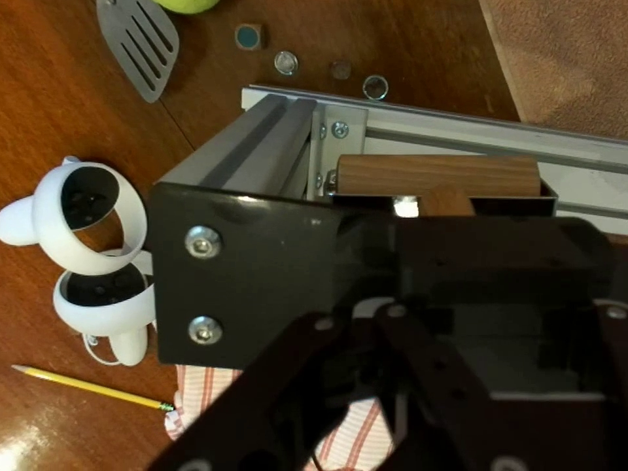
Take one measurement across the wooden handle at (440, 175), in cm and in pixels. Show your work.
Actual size ≈ 9.0 cm
Edge pixels: (337, 174), (539, 176)
Apparent size = √((539 − 337)² + (176 − 174)²) = 202 px
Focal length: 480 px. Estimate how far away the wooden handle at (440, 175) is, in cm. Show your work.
Depth = focal length × actual size ÷ apparent size = 480 × 9.0 ÷ 202 = 21.4 cm
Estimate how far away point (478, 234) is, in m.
0.15
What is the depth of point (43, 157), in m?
0.43
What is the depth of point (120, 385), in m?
0.54
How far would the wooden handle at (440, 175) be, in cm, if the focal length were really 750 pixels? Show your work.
Depth = focal length × actual size ÷ apparent size = 750 × 9.0 ÷ 202 = 33.4 cm
